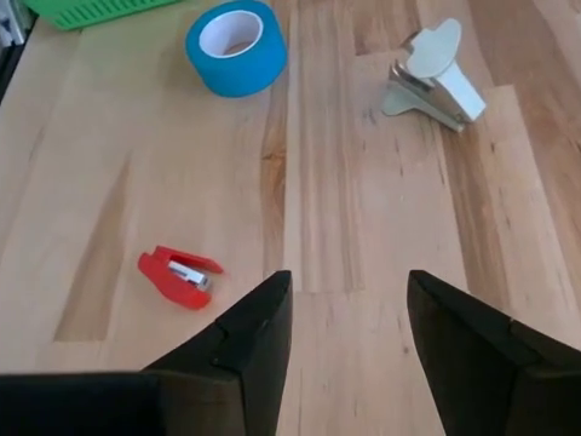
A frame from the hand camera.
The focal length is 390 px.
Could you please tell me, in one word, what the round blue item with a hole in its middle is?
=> Tape
Which object lies further away from the lens, the spot at pixel (x=196, y=139) or the spot at pixel (x=286, y=355)?
=> The spot at pixel (x=196, y=139).
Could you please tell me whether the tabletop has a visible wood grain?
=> Yes, it has visible wood grain.
How far does the spot at pixel (x=265, y=93) lie from the point of view of this shot?
=> 10.1 inches.
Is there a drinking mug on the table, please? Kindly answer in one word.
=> No
Which is the more faraway one, the pale staple remover near (x=432, y=78) or the spot at pixel (x=479, y=373)?
=> The pale staple remover near (x=432, y=78).
i need the depth for the small red stapler near (x=179, y=275)
=> 7.7 inches.
